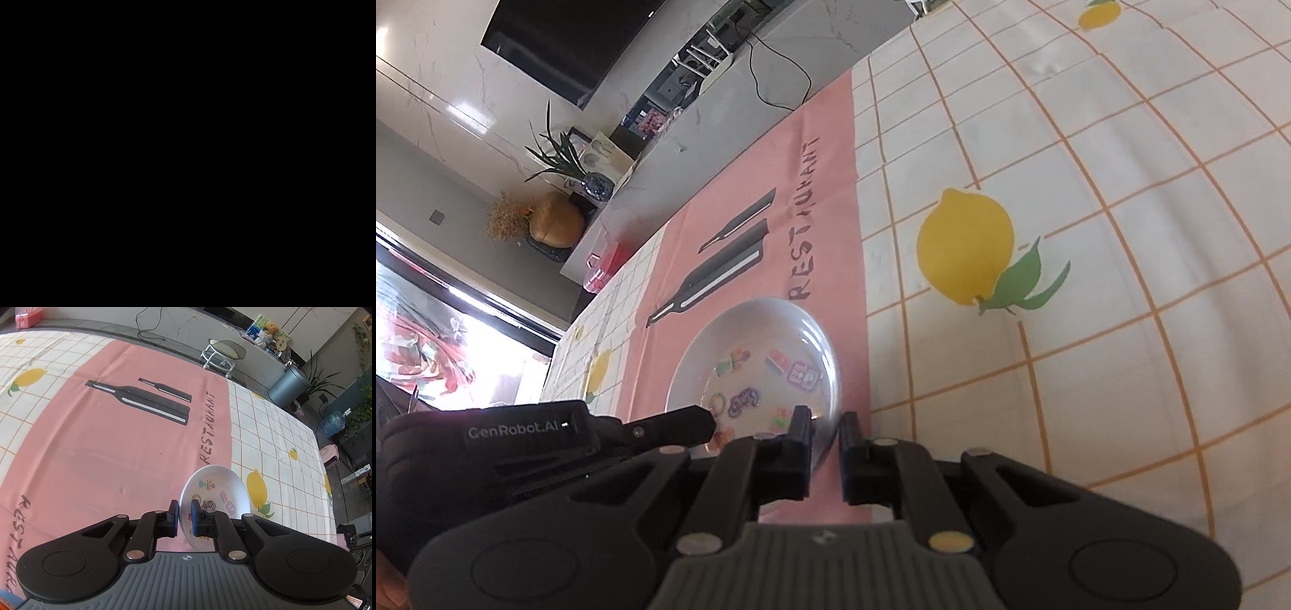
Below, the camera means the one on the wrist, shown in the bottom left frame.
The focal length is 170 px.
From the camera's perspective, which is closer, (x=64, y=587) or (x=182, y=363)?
(x=64, y=587)

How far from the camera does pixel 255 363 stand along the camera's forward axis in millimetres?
1330

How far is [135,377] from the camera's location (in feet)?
0.894

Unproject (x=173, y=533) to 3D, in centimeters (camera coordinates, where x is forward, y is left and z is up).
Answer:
(9.9, 0.8, -4.3)

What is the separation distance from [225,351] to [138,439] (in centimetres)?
123.9

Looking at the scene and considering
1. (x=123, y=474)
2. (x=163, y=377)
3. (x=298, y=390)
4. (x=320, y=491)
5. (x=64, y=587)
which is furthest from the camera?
(x=298, y=390)

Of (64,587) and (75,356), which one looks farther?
(75,356)

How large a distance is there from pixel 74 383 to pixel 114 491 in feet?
0.632

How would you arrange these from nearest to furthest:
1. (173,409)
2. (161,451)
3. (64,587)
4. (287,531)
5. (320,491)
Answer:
1. (64,587)
2. (287,531)
3. (161,451)
4. (173,409)
5. (320,491)

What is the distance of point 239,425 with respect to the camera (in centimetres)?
32.4

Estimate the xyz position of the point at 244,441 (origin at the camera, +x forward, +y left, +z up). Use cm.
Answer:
(30.6, -10.6, 3.8)

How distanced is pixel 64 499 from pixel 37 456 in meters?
0.068

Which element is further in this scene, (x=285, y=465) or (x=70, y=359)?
(x=285, y=465)

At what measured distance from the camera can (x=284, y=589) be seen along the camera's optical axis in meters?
0.037

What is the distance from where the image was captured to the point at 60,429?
0.592 ft

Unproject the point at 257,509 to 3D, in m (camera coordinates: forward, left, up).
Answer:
(0.251, -0.111, -0.073)

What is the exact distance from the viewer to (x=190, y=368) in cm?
35.4

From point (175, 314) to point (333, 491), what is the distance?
87.62 inches

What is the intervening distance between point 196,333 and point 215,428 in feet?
4.456

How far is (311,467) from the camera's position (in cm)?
39.4

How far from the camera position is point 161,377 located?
0.298 m

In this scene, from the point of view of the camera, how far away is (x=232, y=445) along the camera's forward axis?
28.8 centimetres

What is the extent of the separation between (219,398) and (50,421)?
311 mm
